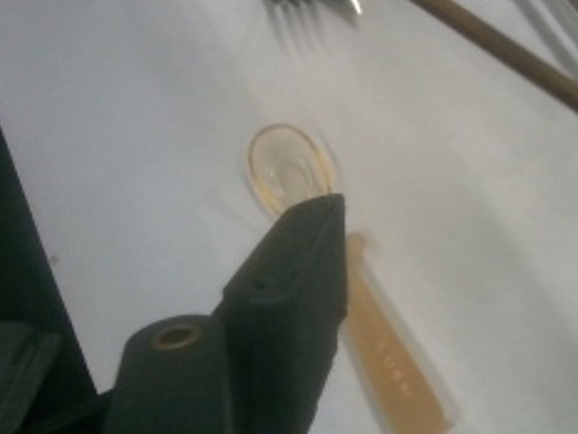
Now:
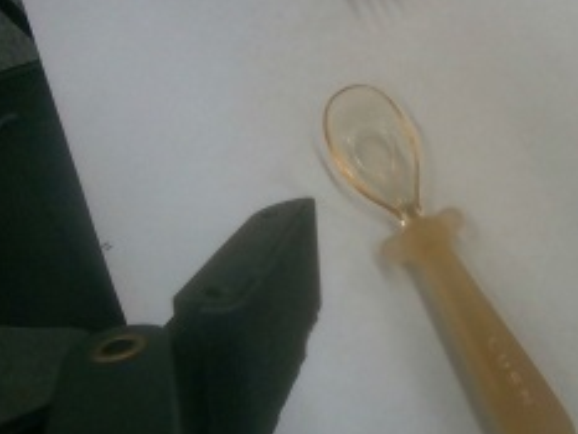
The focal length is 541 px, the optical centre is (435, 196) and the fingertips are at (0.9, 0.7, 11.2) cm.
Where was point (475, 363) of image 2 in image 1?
[368, 363]
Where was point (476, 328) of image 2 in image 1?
[370, 335]
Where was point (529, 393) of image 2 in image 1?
[408, 386]
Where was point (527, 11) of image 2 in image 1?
[435, 53]
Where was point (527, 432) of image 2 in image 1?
[404, 417]
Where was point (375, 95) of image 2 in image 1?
[296, 135]
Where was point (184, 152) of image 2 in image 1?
[125, 175]
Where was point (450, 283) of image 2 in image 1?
[351, 297]
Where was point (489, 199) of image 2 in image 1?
[391, 224]
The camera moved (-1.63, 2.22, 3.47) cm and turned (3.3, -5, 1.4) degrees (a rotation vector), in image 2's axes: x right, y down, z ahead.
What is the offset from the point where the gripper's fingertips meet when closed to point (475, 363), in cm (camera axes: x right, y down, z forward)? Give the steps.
Same point in image 1: (368, 363)
Lens distortion: small
With the camera's turn undone = (368, 363) rotated by (-3.3, 5, -1.4) degrees = (419, 398)
Parallax in x = 419 − 475 = -56 px
Pixels from centre = 419 − 435 = -16 px
Depth = (focal length × move right − pixels from centre × move ahead) ÷ parallax = (541 × (-1.63) − (-16) × 3.47) ÷ (-56) = (-881.83 − (-55.52)) ÷ (-56) = -826.31 ÷ (-56) = 14.8 cm
Right of the camera = (x − centre x) × depth ÷ focal length = (475 − 435) × 14.8 ÷ 541 = 1.1 cm
Down from the camera = (y − centre y) × depth ÷ focal length = (363 − 196) × 14.8 ÷ 541 = 4.6 cm
From the fingertips = (right, down, depth) − fingertips = (1.1, 4.6, 14.8) − (0.9, 0.7, 11.2) = (0.2, 3.9, 3.6) cm
Between the fingers? no
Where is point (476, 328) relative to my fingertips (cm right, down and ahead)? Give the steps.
Same point in image 1: (370, 335)
Lens distortion: small
With the camera's turn undone = (370, 335) rotated by (-3.3, 5, -1.4) degrees = (421, 369)
Parallax in x = 421 − 476 = -55 px
Pixels from centre = 421 − 435 = -14 px
Depth = (focal length × move right − pixels from centre × move ahead) ÷ parallax = (541 × (-1.63) − (-14) × 3.47) ÷ (-55) = (-881.83 − (-48.58)) ÷ (-55) = -833.25 ÷ (-55) = 15.2 cm
Right of the camera = (x − centre x) × depth ÷ focal length = (476 − 435) × 15.2 ÷ 541 = 1.2 cm
Down from the camera = (y − centre y) × depth ÷ focal length = (328 − 196) × 15.2 ÷ 541 = 3.7 cm
From the fingertips = (right, down, depth) − fingertips = (1.2, 3.7, 15.2) − (0.9, 0.7, 11.2) = (0.3, 3.0, 4.0) cm
Between the fingers? no
